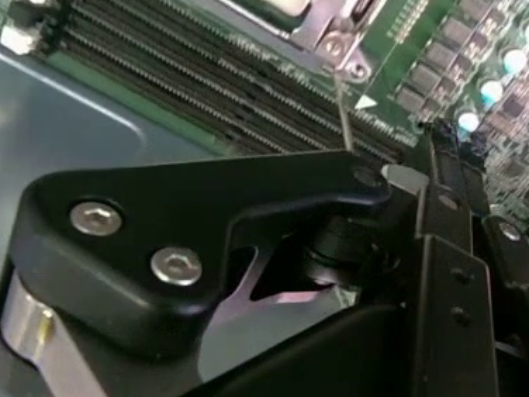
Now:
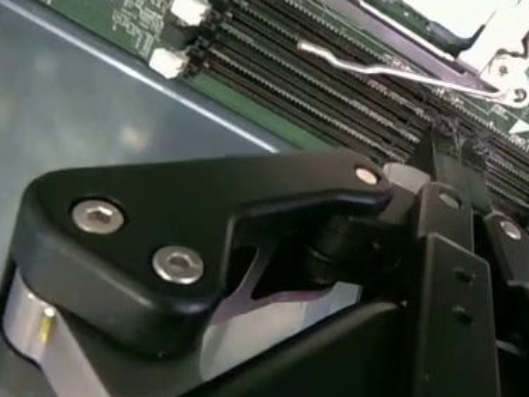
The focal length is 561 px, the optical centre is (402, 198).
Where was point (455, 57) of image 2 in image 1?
[289, 34]
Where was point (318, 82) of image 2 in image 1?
[169, 60]
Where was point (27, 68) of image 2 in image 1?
out of view
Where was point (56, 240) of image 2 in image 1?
on the gripper
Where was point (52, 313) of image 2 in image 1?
on the gripper
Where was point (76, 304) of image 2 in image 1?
on the gripper
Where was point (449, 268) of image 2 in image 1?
on the gripper
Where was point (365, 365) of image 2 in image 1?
on the gripper
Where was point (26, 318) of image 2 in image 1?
on the gripper
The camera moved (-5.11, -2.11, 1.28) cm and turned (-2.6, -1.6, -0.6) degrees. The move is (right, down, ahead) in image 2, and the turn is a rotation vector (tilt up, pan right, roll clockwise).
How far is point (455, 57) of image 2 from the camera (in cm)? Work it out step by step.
In image 1: (289, 34)
Lens distortion: small
Corrected for the turn = (289, 34) rotated by (2.6, 1.6, 0.6) degrees = (306, 6)
Shift in x = 306 - 455 = -149 px
Pixels from centre = 306 - 402 = -96 px
Depth = (focal length * move right - pixels from centre * move ahead) / shift = (561 * (-5.11) - (-96) * 1.28) / (-149) = (-2866.71 - (-122.88)) / (-149) = -2743.83 / (-149) = 18.4 cm
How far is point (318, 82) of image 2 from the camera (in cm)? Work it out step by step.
In image 1: (169, 60)
Lens distortion: small
Corrected for the turn = (169, 60) rotated by (2.6, 1.6, 0.6) degrees = (186, 32)
Shift in x = 186 - 318 = -132 px
Pixels from centre = 186 - 402 = -216 px
Depth = (focal length * move right - pixels from centre * move ahead) / shift = (561 * (-5.11) - (-216) * 1.28) / (-132) = (-2866.71 - (-276.48)) / (-132) = -2590.23 / (-132) = 19.6 cm
